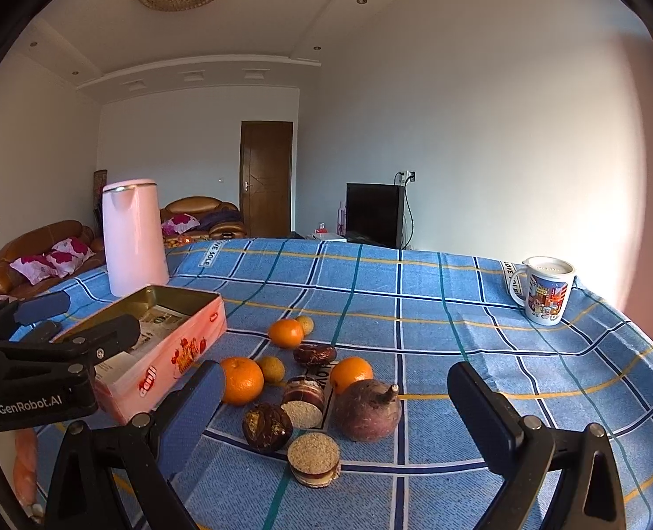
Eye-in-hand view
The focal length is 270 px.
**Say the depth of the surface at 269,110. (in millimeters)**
approximately 4003 mm

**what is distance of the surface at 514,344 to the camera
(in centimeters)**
approximately 28.4 cm

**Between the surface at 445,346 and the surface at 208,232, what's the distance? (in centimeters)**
approximately 338.2 cm

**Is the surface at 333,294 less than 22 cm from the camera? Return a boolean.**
false

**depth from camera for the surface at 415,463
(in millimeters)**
approximately 146 mm

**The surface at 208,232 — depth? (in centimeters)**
approximately 320.0 cm

